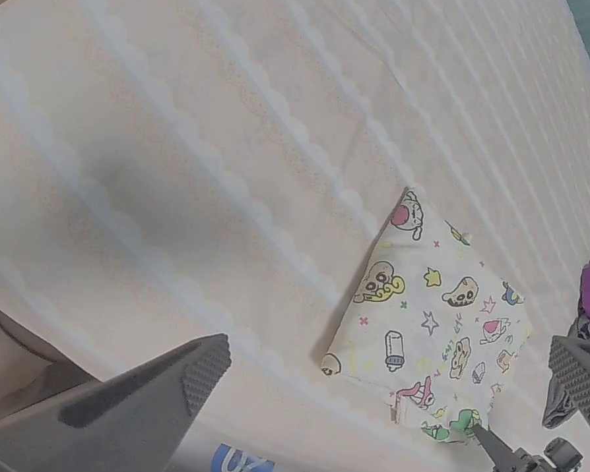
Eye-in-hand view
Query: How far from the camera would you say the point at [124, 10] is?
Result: The depth is 214 mm.
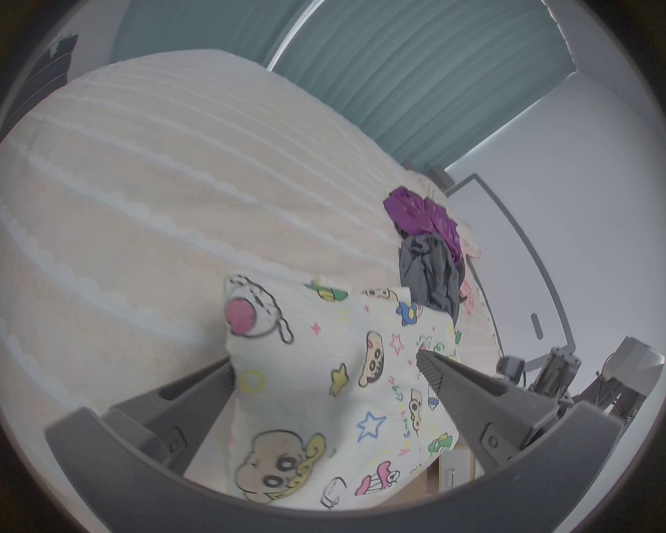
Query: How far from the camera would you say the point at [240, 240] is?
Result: The depth is 163 mm.
